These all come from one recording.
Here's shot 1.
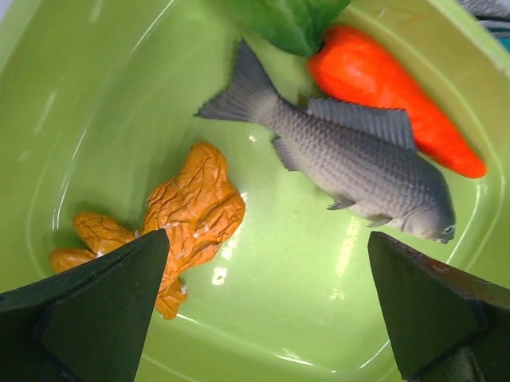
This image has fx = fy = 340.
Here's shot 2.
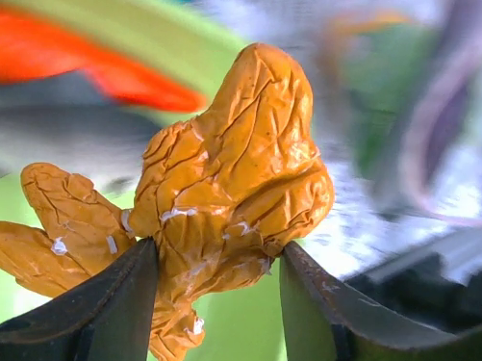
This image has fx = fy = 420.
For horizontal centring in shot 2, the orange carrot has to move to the right.
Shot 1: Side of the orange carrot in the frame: right.
